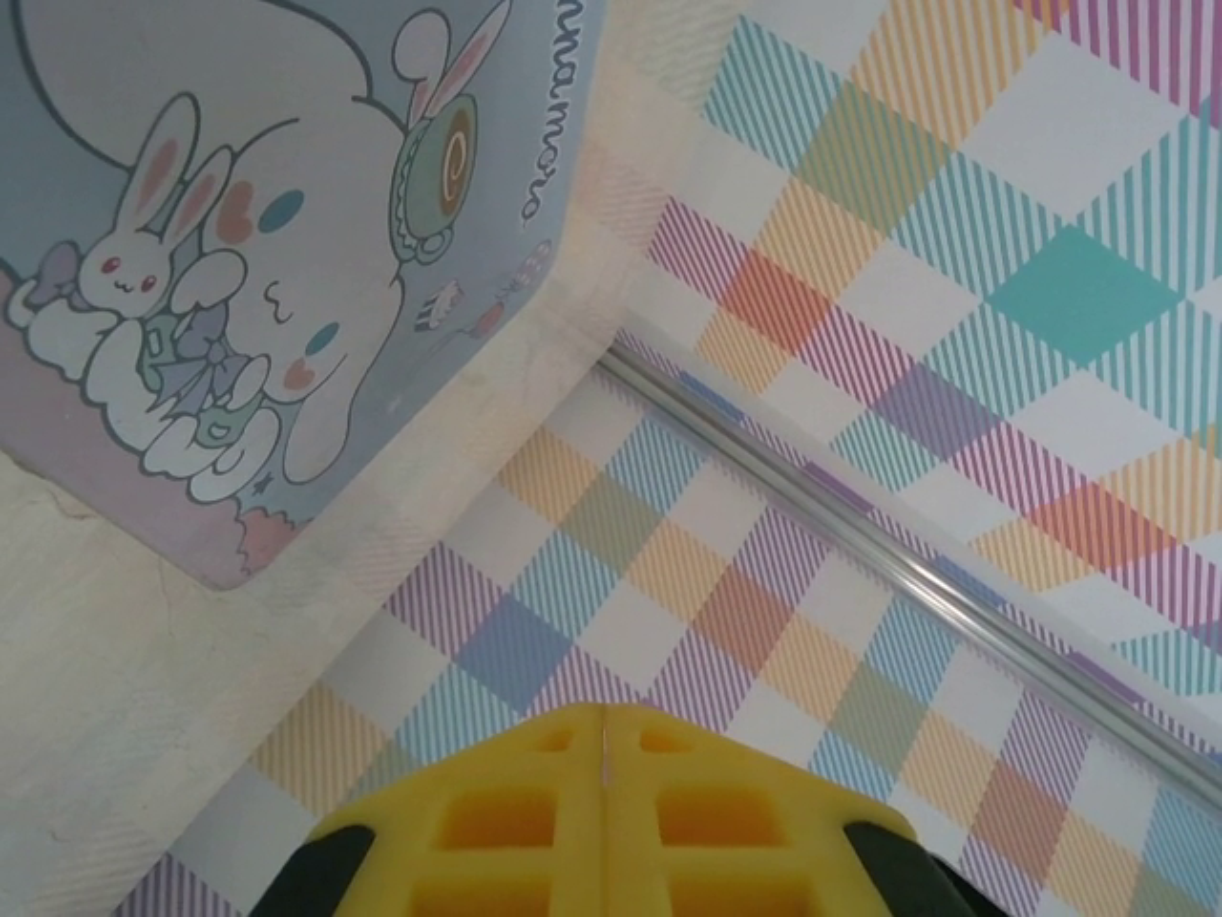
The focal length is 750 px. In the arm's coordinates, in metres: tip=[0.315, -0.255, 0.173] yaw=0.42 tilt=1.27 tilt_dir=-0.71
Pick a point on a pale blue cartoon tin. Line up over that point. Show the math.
Pale blue cartoon tin: pixel (270, 251)
Spot straight below the gripper: (103, 381)
Error right in the picture ≈ 0.027 m
Error up in the picture ≈ -0.011 m (as if seen from straight overhead; perspective puts the point's pixel above the landing spot)
Picture right, in the arm's axes = (cos(yaw), sin(yaw)) = (cos(0.42), sin(0.42)) = (0.913, 0.408)
Picture up, in the arm's axes = (-sin(yaw), cos(yaw)) = (-0.408, 0.913)
Move = error right × picture right + error up × picture up = 0.027 × (0.913, 0.408) + (-0.011) × (-0.408, 0.913) = (0.029, 0.001) m
New position = tip + move = (0.315, -0.255) + (0.029, 0.001) = (0.344, -0.254) m
Length of the move = √(0.029² + 0.001²) = 0.029 m
Already lined up (within 0.02 m)? 0.029 ≥ 0.02, so no
